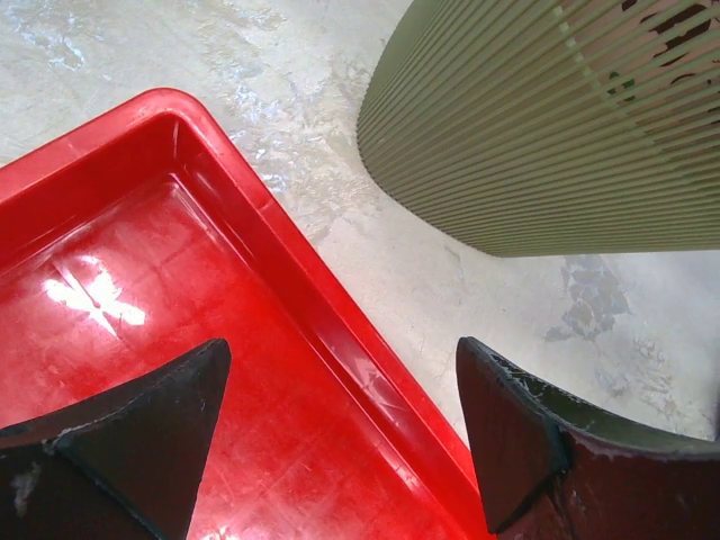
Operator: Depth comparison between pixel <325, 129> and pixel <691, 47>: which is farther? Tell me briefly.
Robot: Between pixel <691, 47> and pixel <325, 129>, the one that lies farther from the camera is pixel <325, 129>.
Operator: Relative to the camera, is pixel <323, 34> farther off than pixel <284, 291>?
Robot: Yep
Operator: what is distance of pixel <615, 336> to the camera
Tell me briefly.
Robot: Pixel <615, 336> appears at a camera distance of 43.1cm.
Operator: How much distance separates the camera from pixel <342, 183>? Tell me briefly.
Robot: Pixel <342, 183> appears at a camera distance of 32.6cm.
